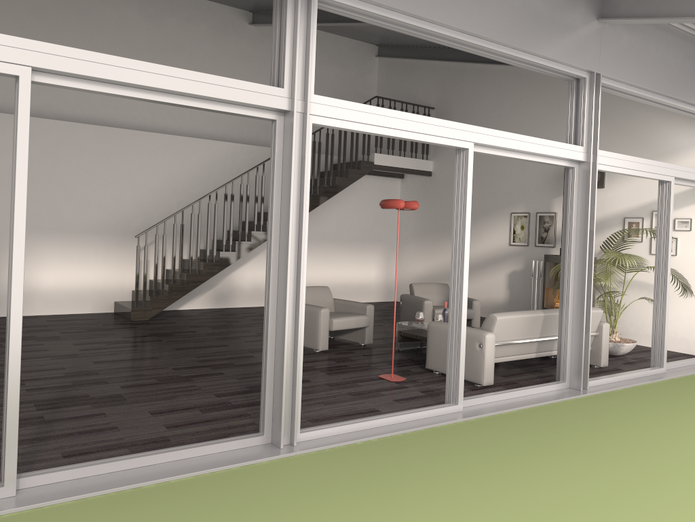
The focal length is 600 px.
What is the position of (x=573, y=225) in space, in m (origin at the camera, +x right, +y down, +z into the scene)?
(2.19, -0.11, 5.83)

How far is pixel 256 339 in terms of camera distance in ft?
25.9

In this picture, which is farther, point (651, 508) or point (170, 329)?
point (170, 329)

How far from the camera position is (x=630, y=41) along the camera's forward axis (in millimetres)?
6065

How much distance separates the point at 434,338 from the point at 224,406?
2420 mm

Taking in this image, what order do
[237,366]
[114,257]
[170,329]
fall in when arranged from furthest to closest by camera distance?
[114,257] → [170,329] → [237,366]

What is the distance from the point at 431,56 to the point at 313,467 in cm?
1039

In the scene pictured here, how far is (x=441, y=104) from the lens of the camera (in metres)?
12.2

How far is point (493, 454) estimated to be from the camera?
402 cm

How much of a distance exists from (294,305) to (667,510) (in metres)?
2.44

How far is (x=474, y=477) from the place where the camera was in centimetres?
362

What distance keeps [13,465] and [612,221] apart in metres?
8.40

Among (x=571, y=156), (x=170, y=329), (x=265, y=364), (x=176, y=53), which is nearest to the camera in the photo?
(x=265, y=364)

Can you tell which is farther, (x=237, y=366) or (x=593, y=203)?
(x=237, y=366)

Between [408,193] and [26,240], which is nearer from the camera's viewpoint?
[26,240]

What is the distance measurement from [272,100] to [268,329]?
149 cm

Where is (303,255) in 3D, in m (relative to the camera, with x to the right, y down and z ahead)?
(-0.29, 0.12, 3.96)

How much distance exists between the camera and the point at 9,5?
31.9ft

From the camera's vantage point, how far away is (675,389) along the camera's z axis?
6084 mm

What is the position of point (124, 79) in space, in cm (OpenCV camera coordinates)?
(-123, -87, 333)

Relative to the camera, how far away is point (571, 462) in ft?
12.9

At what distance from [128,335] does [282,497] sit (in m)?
5.22

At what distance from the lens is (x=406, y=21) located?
4467mm
